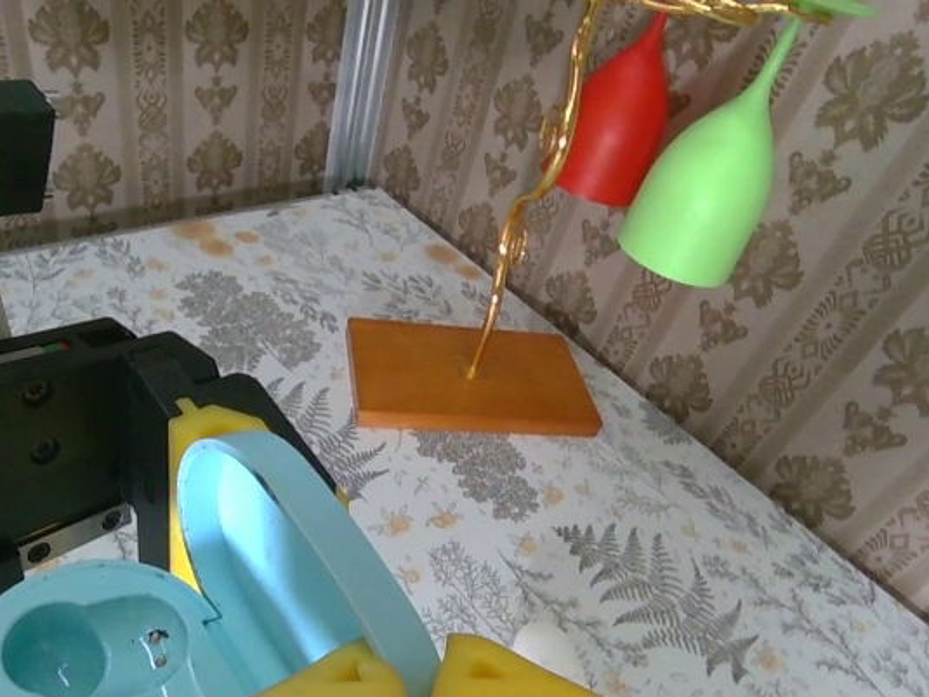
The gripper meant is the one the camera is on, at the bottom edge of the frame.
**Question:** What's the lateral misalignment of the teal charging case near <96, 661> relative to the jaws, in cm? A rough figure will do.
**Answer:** left 5 centimeters

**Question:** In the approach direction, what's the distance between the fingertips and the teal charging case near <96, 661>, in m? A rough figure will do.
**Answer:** about 0.01 meters

